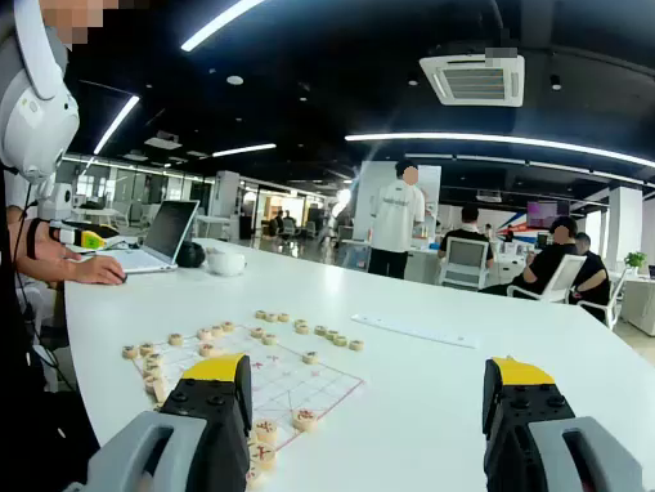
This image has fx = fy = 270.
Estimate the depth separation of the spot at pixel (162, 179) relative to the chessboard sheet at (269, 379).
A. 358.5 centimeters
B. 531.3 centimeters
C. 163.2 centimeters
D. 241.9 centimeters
B

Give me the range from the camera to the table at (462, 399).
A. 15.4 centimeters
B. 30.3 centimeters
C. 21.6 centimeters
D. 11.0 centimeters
B

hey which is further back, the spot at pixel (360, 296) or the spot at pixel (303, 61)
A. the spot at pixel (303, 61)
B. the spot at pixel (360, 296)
A

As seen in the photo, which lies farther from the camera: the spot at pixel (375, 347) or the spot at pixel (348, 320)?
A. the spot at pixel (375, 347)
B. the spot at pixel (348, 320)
B

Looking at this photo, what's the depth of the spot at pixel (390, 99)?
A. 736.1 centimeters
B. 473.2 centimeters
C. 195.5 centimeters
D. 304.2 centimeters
D

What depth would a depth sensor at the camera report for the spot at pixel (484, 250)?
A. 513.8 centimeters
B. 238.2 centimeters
B

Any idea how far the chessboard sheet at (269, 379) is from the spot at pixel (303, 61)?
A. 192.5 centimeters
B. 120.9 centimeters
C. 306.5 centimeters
C

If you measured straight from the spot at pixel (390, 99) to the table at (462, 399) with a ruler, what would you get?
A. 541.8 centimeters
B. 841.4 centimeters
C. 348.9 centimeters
C

